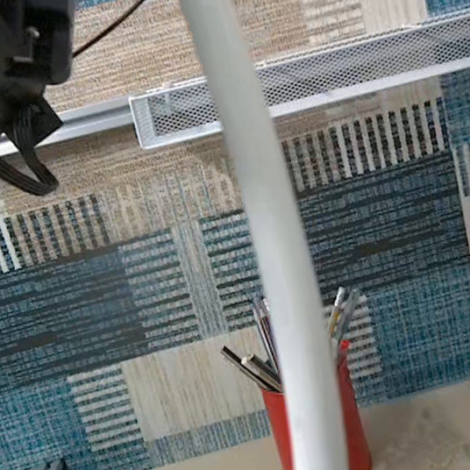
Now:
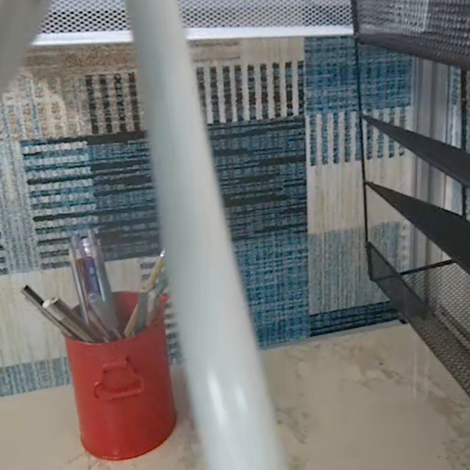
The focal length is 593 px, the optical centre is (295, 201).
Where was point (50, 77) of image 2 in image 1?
[216, 159]
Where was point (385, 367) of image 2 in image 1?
out of view
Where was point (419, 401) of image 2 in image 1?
out of view
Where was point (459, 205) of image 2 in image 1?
out of view
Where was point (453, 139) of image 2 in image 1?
out of view
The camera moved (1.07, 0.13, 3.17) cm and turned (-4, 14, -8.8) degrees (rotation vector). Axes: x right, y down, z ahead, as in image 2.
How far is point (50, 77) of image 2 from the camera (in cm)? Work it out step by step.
In image 1: (216, 159)
Lens distortion: small, but non-square pixels can throw off triangulation
Depth by eye ≈ 63.2 cm
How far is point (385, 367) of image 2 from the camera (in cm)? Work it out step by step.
In image 1: out of view, so can't triangulate
Depth by eye ≈ 66.6 cm
